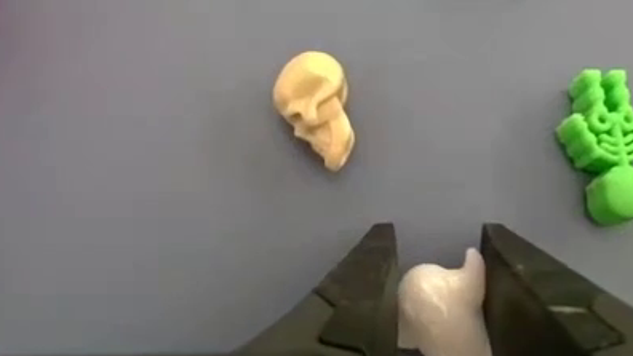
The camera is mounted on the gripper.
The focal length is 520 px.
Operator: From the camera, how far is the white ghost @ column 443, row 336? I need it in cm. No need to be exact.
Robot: About 10 centimetres.
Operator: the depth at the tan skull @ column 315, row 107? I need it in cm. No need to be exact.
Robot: About 10 centimetres.
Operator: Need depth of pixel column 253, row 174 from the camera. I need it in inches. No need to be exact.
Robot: About 4 inches.
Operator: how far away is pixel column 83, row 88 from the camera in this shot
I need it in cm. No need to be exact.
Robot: About 12 centimetres.
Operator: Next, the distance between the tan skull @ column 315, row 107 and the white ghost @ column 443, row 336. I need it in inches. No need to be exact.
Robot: About 2 inches.
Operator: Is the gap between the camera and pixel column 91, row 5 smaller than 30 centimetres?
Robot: Yes.
